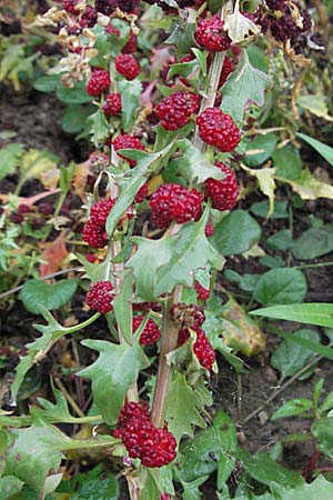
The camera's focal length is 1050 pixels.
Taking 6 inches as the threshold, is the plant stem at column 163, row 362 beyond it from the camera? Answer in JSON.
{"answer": true}
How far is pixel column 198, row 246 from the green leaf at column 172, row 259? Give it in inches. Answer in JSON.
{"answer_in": 0.3}
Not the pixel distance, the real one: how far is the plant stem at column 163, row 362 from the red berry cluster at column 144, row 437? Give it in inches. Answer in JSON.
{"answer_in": 0.8}
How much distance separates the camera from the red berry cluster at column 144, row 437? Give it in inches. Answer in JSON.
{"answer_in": 11.4}
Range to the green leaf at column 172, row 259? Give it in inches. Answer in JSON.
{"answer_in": 10.5}
